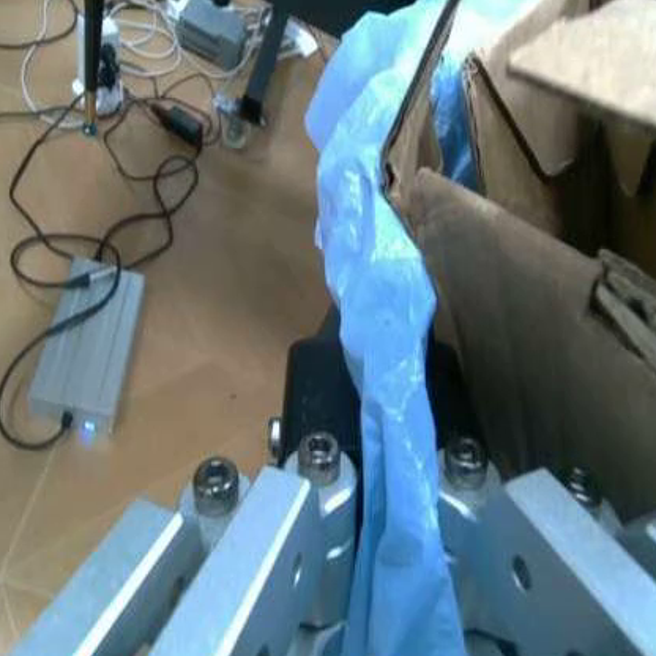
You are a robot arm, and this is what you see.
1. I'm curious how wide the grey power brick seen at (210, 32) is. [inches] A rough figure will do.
7 inches
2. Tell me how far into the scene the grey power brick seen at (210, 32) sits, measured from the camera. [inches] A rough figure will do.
57 inches
